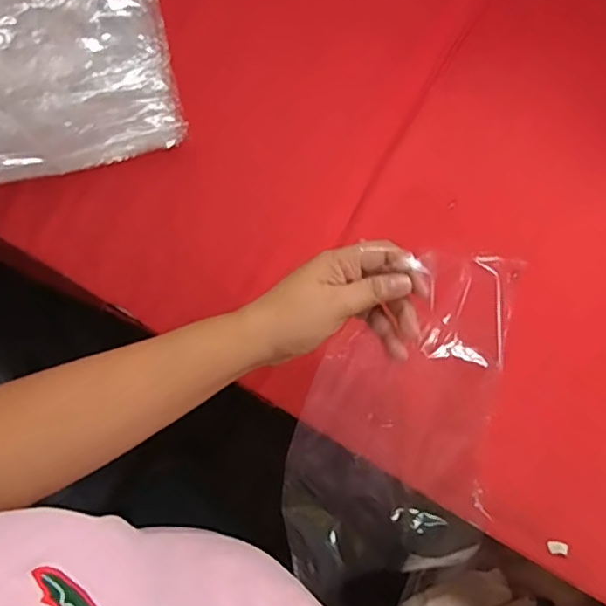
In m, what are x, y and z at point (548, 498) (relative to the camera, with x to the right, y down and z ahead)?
(0.253, 0.201, 0.567)

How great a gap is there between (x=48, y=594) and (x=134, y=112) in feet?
1.77

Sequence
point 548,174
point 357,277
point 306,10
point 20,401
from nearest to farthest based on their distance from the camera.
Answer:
1. point 20,401
2. point 357,277
3. point 548,174
4. point 306,10

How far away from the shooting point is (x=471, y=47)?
0.69m

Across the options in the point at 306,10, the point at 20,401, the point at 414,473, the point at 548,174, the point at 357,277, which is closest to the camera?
the point at 20,401

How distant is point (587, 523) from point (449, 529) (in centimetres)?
14.3

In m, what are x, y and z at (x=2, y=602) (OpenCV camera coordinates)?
(-0.119, 0.119, 0.228)

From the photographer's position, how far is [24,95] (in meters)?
0.66

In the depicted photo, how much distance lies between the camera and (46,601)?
0.24 metres

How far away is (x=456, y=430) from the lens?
550 millimetres

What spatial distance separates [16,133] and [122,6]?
20.2cm

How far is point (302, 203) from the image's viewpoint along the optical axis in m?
0.64

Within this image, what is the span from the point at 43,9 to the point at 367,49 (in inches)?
15.32

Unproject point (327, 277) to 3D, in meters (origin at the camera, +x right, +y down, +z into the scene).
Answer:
(0.019, -0.019, 0.428)

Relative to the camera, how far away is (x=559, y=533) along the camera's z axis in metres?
0.56

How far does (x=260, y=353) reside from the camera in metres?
0.42

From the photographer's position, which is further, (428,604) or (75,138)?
(428,604)

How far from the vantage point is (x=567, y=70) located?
679 millimetres

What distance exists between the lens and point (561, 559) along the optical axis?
556 mm

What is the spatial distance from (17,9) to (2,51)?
0.175 ft

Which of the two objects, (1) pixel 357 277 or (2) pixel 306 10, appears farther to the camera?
(2) pixel 306 10

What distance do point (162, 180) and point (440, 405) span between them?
382mm

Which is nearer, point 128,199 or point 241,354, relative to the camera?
point 241,354
